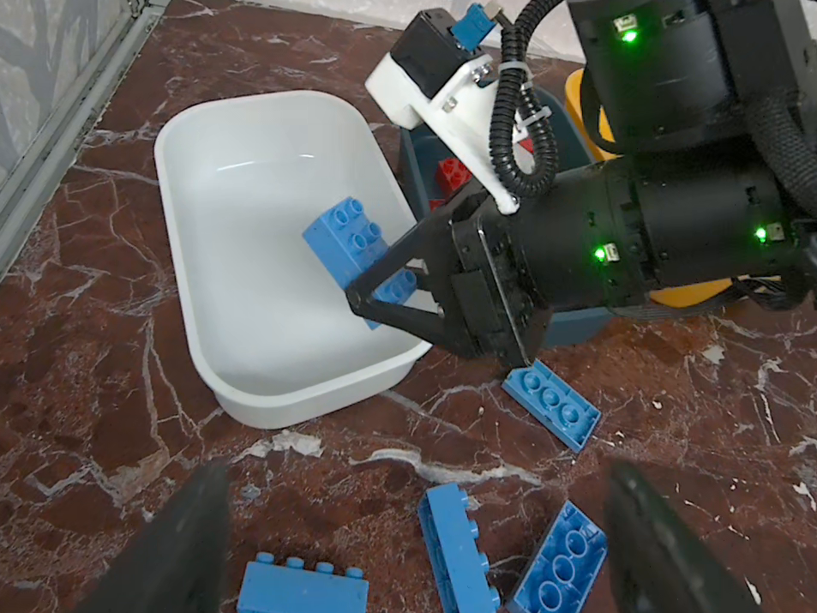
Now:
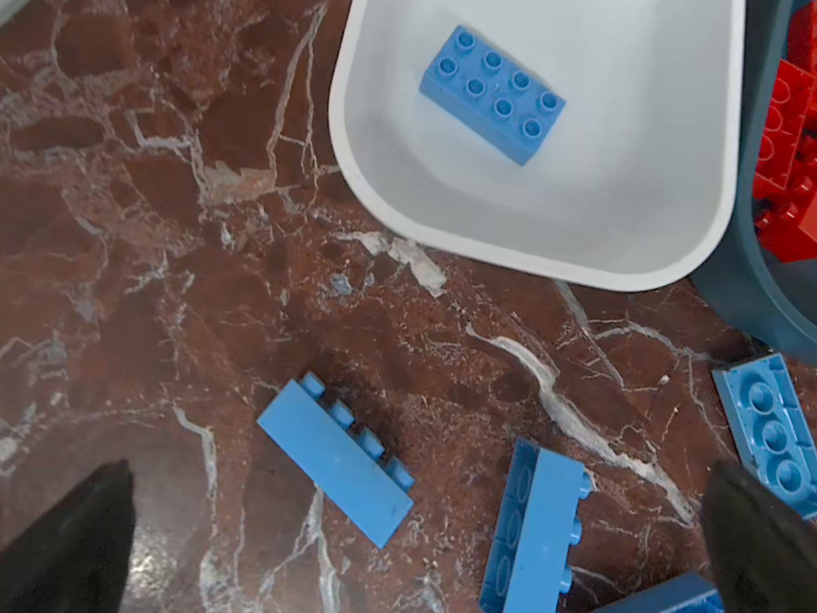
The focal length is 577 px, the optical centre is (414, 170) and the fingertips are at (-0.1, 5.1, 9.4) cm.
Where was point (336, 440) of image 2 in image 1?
[299, 578]
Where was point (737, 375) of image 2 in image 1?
[515, 377]
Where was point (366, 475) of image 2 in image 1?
[330, 586]
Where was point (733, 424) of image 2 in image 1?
[528, 408]
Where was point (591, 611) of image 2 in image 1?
[518, 583]
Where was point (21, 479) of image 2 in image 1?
out of view
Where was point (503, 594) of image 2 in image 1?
[456, 604]
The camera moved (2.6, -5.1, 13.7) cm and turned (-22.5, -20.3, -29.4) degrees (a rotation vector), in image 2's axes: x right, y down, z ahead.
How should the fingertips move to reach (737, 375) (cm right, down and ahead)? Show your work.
In image 1: (515, 377)
Lens distortion: small
Without the rotation = (515, 377) rotated by (22.5, 20.3, 29.4) degrees = (658, 234)
Disparity in y = 234 - 375 = -141 px
Pixels from centre = 234 - 170 = 64 px
Depth = (focal length * move down - pixels from centre * move ahead) / disparity = (577 * (-5.1) - 64 * 13.7) / (-141) = (-2942.7 - 876.8) / (-141) = -3819.5 / (-141) = 27.1 cm
Right of the camera: about 15.2 cm
Down from the camera: about 9.0 cm
Offset = (right, down, depth) - fingertips = (15.2, 9.0, 27.1) - (-0.1, 5.1, 9.4) = (15.3, 3.9, 17.7) cm
Would the fingertips close on that exact spot? no
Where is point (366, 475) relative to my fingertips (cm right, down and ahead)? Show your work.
In image 1: (330, 586)
Lens distortion: small
Without the rotation = (330, 586) rotated by (22.5, 20.3, 29.4) degrees = (419, 278)
Disparity in y = 278 - 475 = -197 px
Pixels from centre = 278 - 170 = 108 px
Depth = (focal length * move down - pixels from centre * move ahead) / disparity = (577 * (-5.1) - 108 * 13.7) / (-197) = (-2942.7 - 1479.6) / (-197) = -4422.3 / (-197) = 22.4 cm
Right of the camera: about -1.9 cm
Down from the camera: about 11.1 cm
Offset = (right, down, depth) - fingertips = (-1.9, 11.1, 22.4) - (-0.1, 5.1, 9.4) = (-1.8, 6.0, 13.0) cm
Would the fingertips close on that exact spot? no
